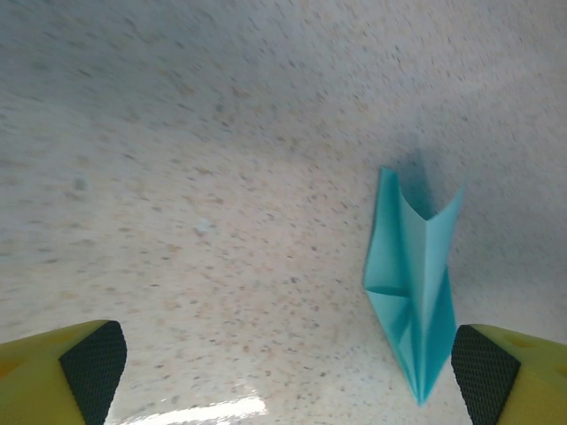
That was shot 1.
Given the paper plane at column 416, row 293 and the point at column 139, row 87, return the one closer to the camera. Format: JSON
{"value": "point at column 139, row 87"}
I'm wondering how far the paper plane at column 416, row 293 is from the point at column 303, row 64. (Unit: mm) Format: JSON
{"value_mm": 186}
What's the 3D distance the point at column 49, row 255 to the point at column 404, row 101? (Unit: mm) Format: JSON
{"value_mm": 272}
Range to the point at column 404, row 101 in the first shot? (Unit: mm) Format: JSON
{"value_mm": 288}
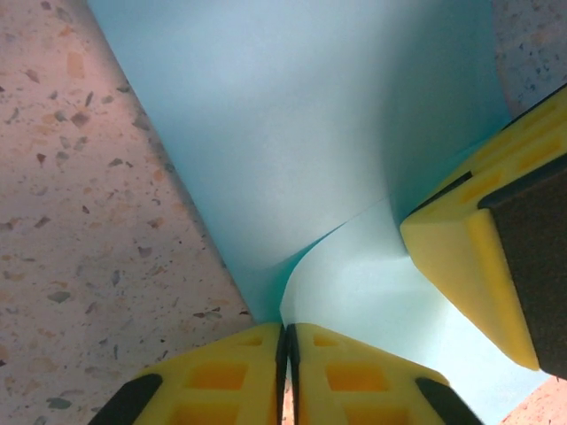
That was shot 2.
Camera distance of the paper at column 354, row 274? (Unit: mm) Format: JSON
{"value_mm": 96}
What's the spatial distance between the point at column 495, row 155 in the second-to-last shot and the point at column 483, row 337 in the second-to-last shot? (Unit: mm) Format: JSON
{"value_mm": 353}
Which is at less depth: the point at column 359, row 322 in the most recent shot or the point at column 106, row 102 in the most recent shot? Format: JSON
{"value": "point at column 106, row 102 in the most recent shot"}
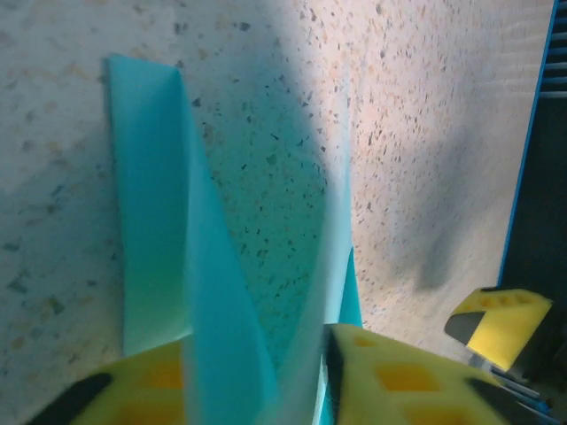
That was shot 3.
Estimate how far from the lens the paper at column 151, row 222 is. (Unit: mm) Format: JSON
{"value_mm": 86}
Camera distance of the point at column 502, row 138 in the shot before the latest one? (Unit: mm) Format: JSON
{"value_mm": 88}
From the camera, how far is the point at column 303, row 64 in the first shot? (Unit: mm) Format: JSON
{"value_mm": 233}
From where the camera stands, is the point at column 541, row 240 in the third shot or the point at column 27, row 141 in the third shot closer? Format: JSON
{"value": "point at column 27, row 141 in the third shot"}
